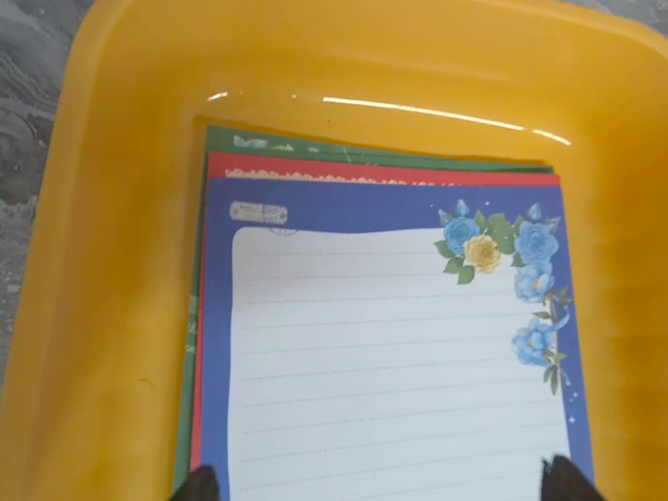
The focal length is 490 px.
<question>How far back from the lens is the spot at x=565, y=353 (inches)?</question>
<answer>about 8.8 inches</answer>
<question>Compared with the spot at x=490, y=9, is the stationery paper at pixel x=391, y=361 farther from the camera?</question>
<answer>yes</answer>
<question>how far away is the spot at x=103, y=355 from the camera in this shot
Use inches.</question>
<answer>about 7.2 inches</answer>
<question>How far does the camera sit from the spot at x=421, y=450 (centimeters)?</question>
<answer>about 20.9 centimeters</answer>
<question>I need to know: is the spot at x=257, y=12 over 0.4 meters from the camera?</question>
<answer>no</answer>
